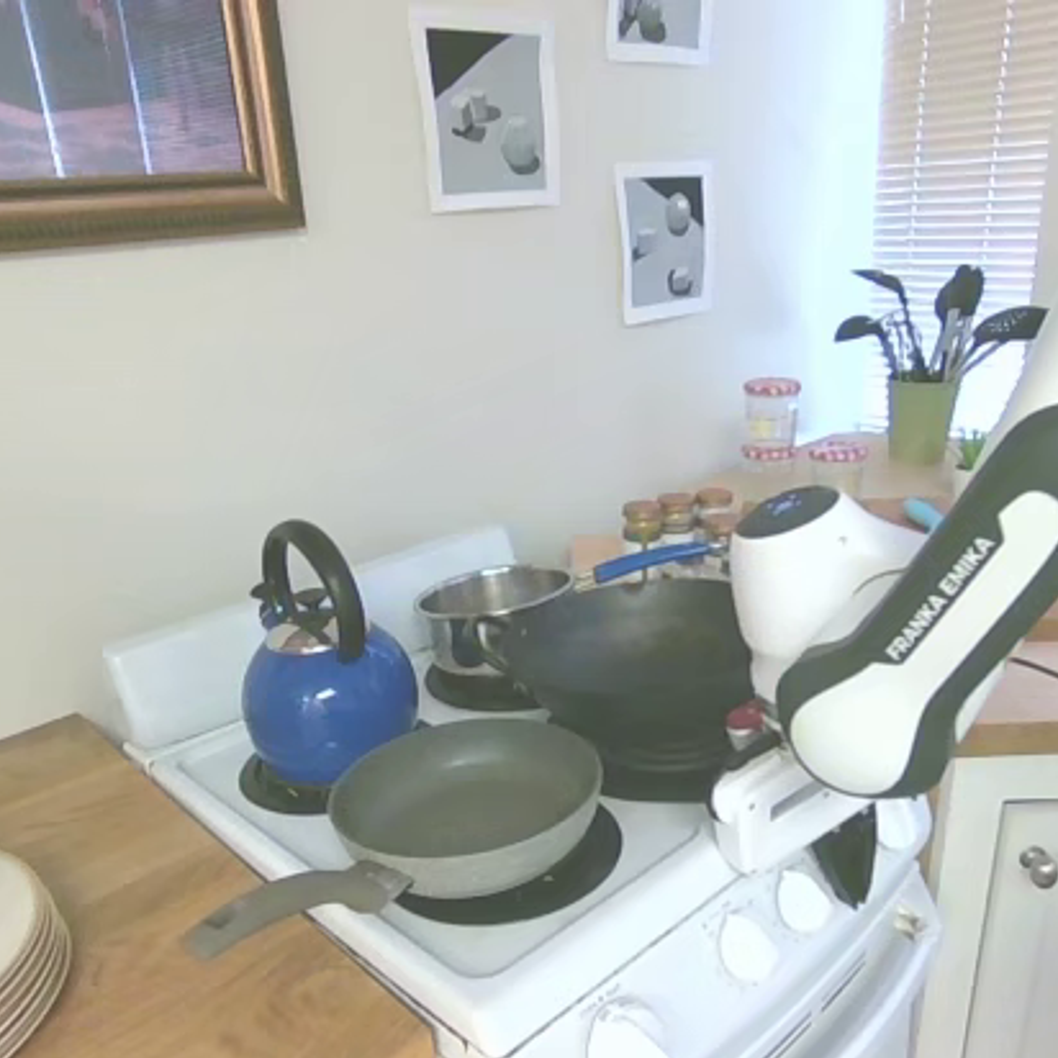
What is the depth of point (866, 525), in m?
0.613
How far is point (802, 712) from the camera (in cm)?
55.5
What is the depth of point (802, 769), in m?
0.703
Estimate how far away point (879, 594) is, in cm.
58.3
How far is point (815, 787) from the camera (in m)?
0.718
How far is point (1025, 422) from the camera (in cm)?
43.9
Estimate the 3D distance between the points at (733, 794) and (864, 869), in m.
0.162
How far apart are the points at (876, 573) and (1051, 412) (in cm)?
18.9
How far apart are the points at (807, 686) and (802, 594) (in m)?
0.094
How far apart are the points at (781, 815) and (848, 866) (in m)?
0.104
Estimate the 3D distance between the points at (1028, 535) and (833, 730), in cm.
14.7
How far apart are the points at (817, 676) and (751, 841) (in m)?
0.204
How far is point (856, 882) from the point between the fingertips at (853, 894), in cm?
2.8
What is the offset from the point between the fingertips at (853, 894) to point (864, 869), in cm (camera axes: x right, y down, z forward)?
0.0, -2.6, -2.4
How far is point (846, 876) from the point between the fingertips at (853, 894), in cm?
4.0
